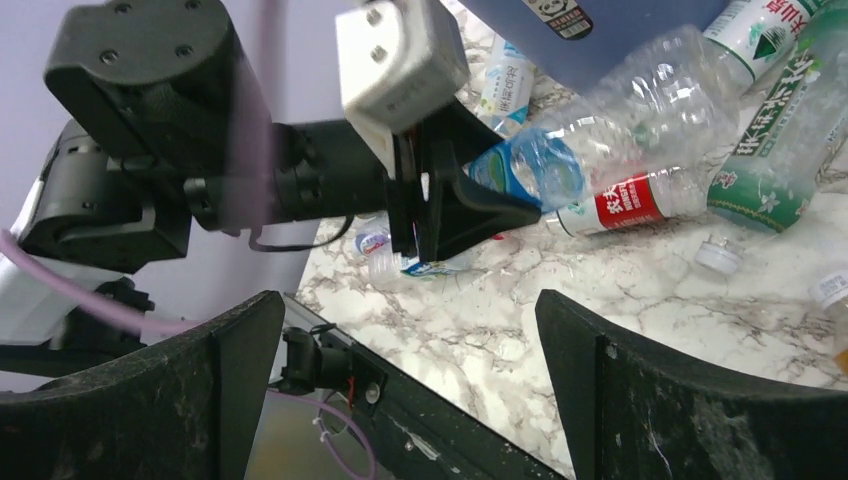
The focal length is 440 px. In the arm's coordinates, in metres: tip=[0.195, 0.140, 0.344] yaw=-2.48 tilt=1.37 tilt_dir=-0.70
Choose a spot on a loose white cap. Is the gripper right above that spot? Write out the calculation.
Loose white cap: pixel (717, 255)
Where the gripper would land: (695, 369)
Error right in the picture ≈ 0.046 m
Error up in the picture ≈ 0.079 m
Picture right, in the arm's axes = (cos(yaw), sin(yaw)) = (cos(-2.48), sin(-2.48)) = (-0.789, -0.614)
Picture up, in the arm's axes = (-sin(yaw), cos(yaw)) = (0.614, -0.789)
Move = error right · picture right + error up · picture up = 0.046 · (-0.789, -0.614) + 0.079 · (0.614, -0.789) = (0.012, -0.091) m
Goal = tip + move = (0.195, 0.140) + (0.012, -0.091) = (0.207, 0.049) m
Length of the move = √(0.012² + (-0.091)²) = 0.092 m
Lined up (within 0.02 m)? 0.092 ≥ 0.02, so no
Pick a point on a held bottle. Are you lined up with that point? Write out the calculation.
Held bottle: pixel (620, 115)
Where the gripper would land: (695, 369)
Error right in the picture ≈ 0.040 m, after correcting for the viewing angle (in raw pixels, the point is left of the landing spot)
Error up in the picture ≈ 0.136 m
Picture right, in the arm's axes = (cos(yaw), sin(yaw)) = (cos(-2.48), sin(-2.48)) = (-0.789, -0.614)
Picture up, in the arm's axes = (-sin(yaw), cos(yaw)) = (0.614, -0.789)
Move = error right · picture right + error up · picture up = 0.040 · (-0.789, -0.614) + 0.136 · (0.614, -0.789) = (0.052, -0.132) m
Goal = tip + move = (0.195, 0.140) + (0.052, -0.132) = (0.247, 0.008) m
Length of the move = √(0.052² + (-0.132)²) = 0.142 m
Lined up (within 0.02 m)? 0.142 ≥ 0.02, so no
